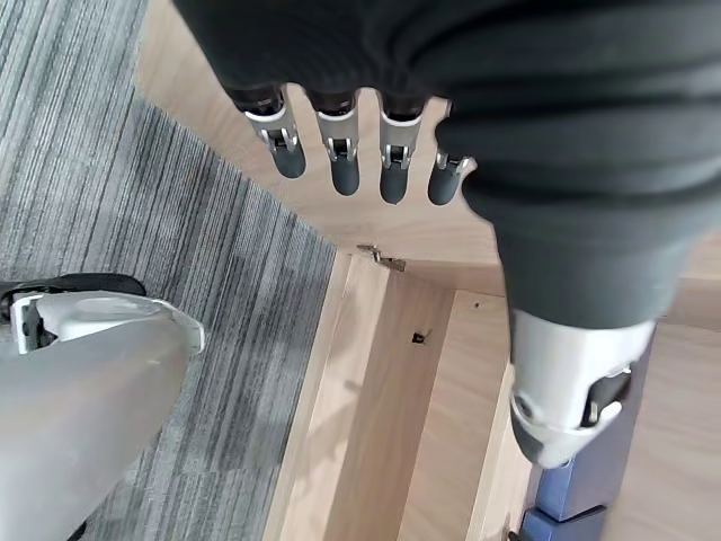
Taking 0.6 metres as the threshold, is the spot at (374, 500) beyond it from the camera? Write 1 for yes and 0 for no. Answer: 1
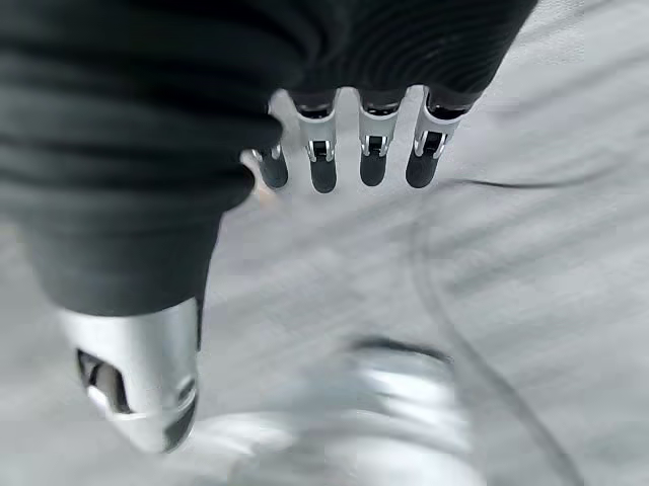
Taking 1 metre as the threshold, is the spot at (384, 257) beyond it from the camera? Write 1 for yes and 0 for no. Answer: 0
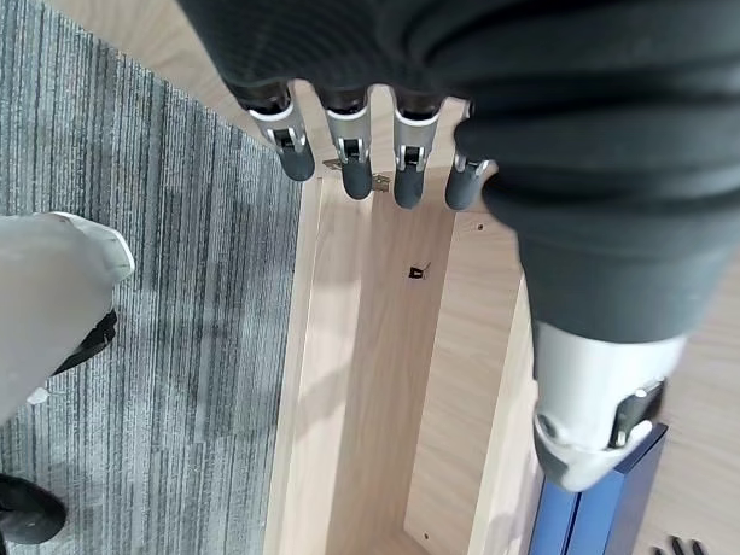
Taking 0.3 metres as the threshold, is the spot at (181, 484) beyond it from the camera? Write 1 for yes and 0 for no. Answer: 1
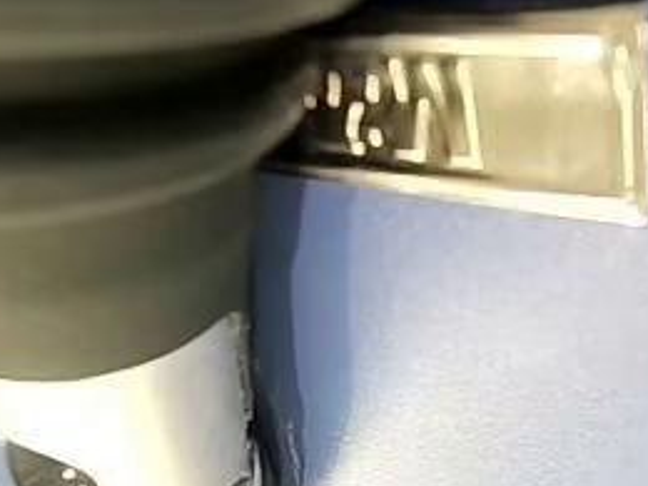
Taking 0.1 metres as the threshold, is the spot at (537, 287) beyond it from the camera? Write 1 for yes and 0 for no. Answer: 0
